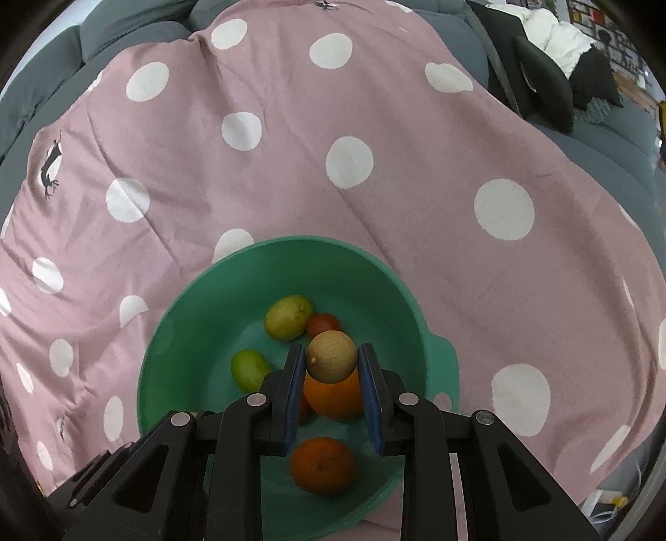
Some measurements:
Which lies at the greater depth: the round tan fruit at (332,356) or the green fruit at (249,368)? The green fruit.
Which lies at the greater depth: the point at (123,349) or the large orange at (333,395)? The point at (123,349).
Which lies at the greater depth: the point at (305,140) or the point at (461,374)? The point at (305,140).
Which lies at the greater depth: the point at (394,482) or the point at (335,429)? The point at (335,429).
